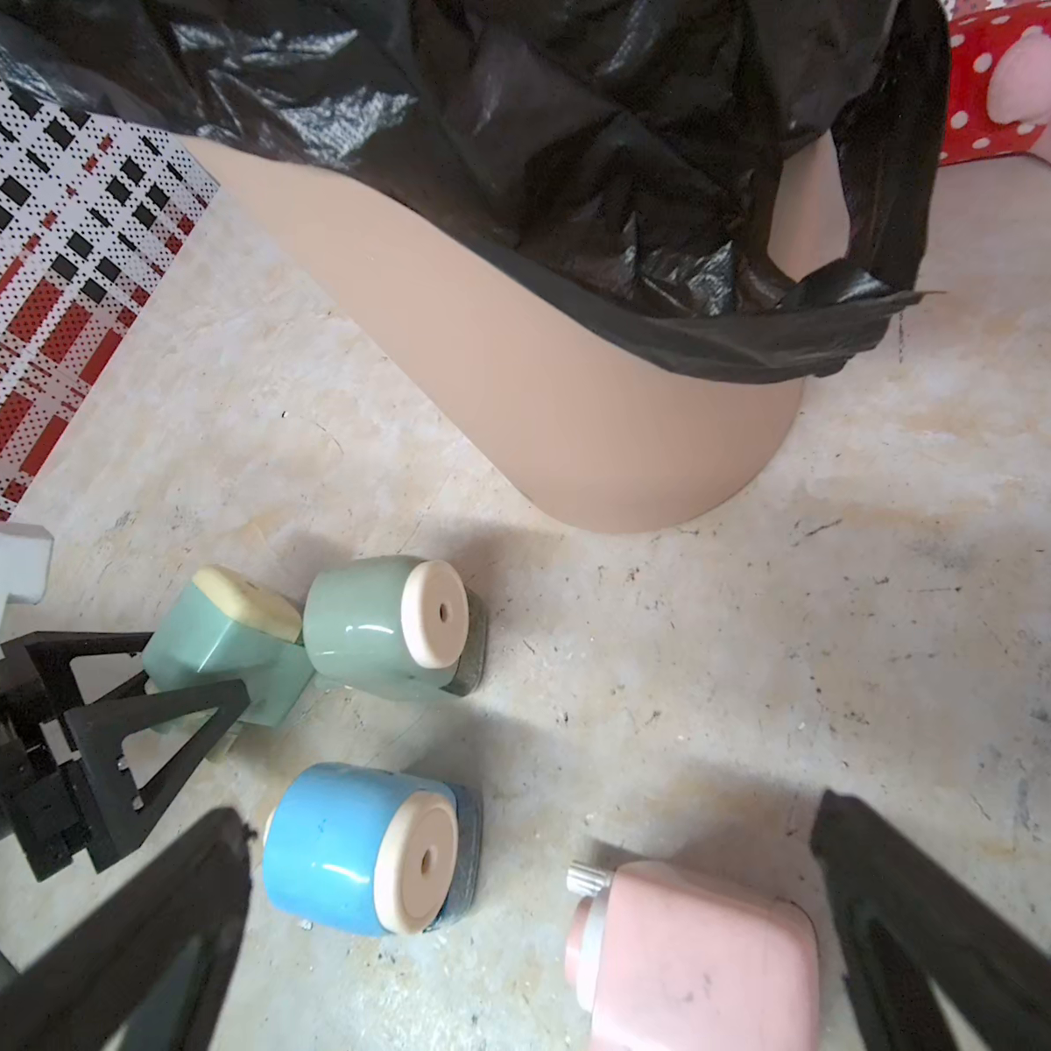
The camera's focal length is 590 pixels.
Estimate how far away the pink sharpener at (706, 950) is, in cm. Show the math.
Actual size: about 8.0 cm
Endpoints: (565, 950), (817, 950)
Size in pixels = 817 - 565 = 252 px
Distance = focal length * actual size / size in pixels = 590 * 8.0 / 252 = 18.7 cm
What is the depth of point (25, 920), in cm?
38.3
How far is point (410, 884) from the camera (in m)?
0.235
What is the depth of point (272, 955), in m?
0.316
